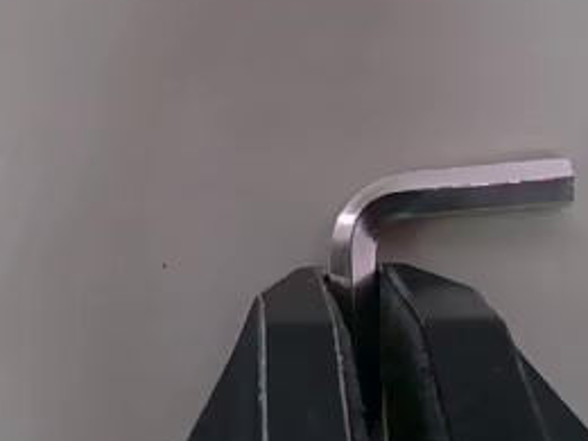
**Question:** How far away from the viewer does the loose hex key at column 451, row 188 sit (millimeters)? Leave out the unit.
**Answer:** 104

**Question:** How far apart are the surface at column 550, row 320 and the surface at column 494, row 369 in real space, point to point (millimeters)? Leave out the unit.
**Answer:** 32

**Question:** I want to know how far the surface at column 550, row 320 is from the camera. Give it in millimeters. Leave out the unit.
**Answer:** 103

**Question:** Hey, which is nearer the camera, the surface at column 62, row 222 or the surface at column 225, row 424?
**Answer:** surface at column 225, row 424

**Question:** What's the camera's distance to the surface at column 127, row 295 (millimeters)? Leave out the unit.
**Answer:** 101

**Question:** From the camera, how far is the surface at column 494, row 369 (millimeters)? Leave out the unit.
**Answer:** 73

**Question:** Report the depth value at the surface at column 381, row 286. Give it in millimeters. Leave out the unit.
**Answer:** 94

